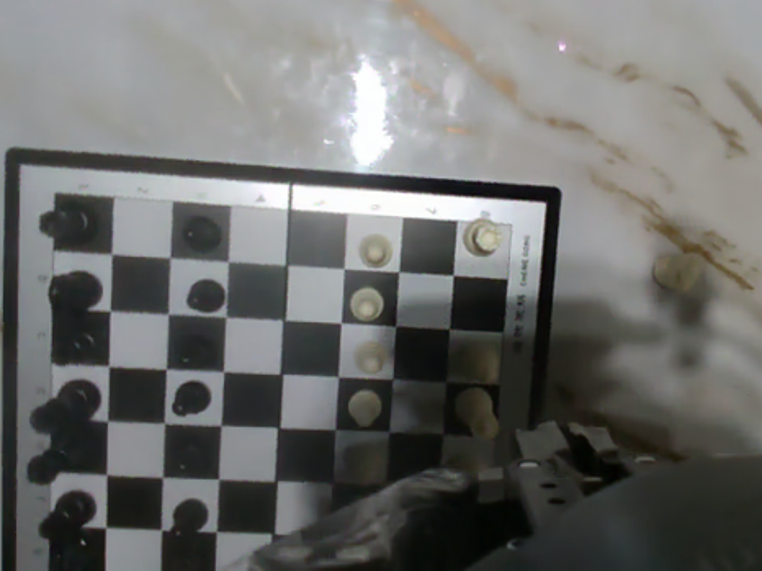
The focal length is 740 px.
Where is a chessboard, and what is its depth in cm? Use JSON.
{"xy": [275, 367], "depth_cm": 30.2}
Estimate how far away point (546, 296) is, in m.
0.309
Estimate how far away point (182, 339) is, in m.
0.298
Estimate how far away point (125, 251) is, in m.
0.294
